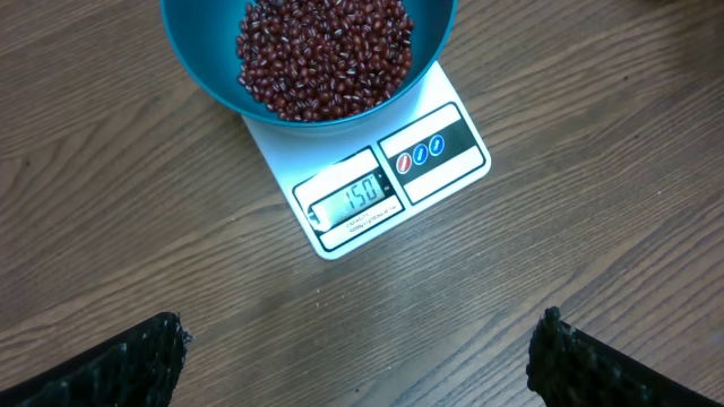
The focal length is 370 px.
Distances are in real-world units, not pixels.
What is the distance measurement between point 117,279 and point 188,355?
0.269 feet

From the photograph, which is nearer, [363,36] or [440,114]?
[363,36]

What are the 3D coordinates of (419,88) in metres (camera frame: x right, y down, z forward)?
(0.042, -0.089, 0.281)

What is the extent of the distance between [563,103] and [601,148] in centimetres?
4.8

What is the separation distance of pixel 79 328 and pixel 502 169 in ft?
1.164

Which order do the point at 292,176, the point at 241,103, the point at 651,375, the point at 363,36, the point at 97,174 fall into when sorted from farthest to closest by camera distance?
the point at 97,174, the point at 292,176, the point at 363,36, the point at 241,103, the point at 651,375

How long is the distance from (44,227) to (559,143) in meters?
0.421

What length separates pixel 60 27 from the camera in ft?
1.016

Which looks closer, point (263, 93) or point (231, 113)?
point (263, 93)

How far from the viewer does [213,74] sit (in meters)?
0.224

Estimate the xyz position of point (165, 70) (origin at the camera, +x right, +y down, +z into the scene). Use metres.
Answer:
(-0.166, -0.112, 0.305)

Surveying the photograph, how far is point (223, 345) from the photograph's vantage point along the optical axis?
0.280 meters

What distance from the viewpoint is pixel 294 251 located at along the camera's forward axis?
289 mm

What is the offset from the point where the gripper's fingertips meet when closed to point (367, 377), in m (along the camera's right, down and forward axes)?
(0.004, 0.098, 0.184)

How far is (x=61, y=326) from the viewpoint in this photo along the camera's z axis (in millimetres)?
281

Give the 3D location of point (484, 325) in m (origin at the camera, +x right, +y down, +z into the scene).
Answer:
(0.094, 0.093, 0.284)

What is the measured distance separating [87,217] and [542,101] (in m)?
0.382

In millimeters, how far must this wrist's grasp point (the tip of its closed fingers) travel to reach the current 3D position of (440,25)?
190

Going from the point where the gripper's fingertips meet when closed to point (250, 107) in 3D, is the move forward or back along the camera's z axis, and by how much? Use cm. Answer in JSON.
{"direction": "forward", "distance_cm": 14.4}

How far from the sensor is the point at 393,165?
27.8 cm

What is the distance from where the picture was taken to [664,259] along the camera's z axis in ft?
0.953

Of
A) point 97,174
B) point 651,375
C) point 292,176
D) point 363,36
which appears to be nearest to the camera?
point 651,375

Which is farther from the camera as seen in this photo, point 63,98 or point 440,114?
point 63,98

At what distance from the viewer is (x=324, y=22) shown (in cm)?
25.6

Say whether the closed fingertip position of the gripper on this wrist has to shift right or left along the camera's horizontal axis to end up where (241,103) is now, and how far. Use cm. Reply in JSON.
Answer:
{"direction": "left", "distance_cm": 7.6}

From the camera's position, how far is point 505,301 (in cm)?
28.6

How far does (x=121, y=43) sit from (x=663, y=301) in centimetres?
49.1
